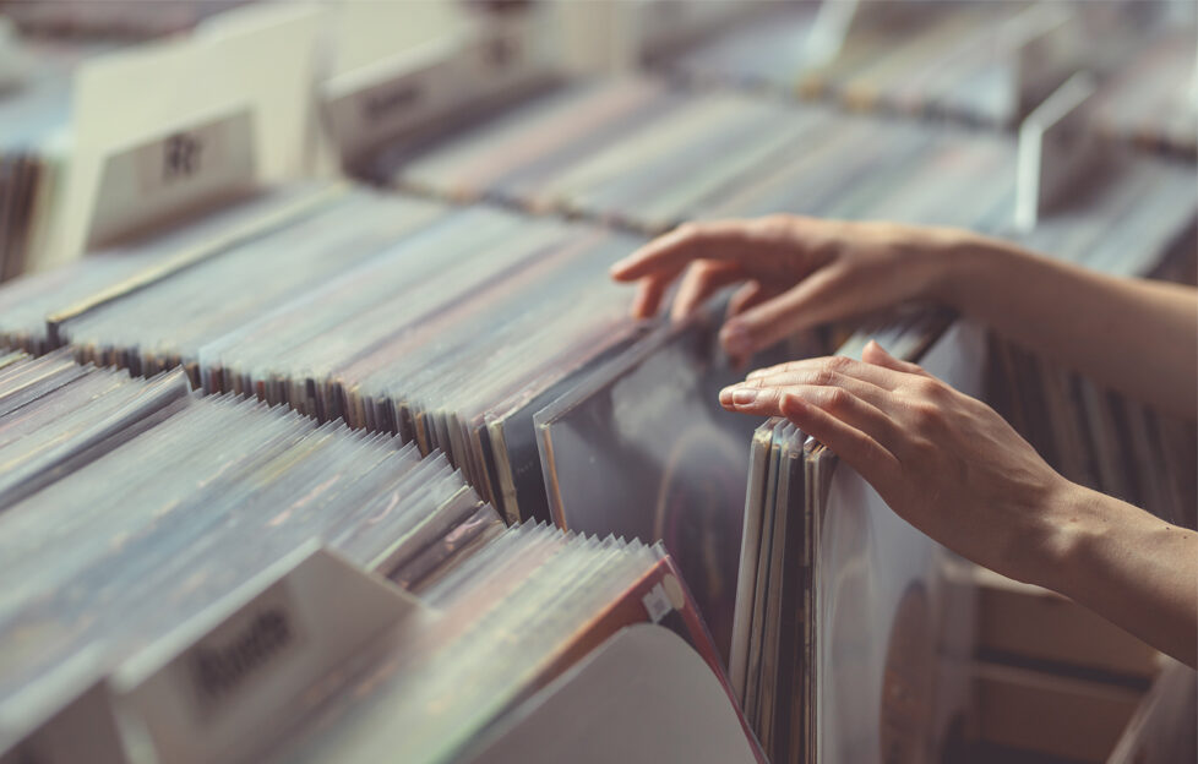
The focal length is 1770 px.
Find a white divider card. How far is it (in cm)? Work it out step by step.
Position in the image: (428, 85)
Edges: (327, 124), (535, 45)
Size in the image = √((535 − 327)² + (124 − 45)²) = 222 px
Physical size ≈ 16.0 cm
Depth = focal length × physical size ÷ size in the image = 1770 × 16.0 ÷ 222 = 127.6 cm
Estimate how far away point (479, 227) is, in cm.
109.5
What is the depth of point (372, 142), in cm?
122.8
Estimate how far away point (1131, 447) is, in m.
1.061
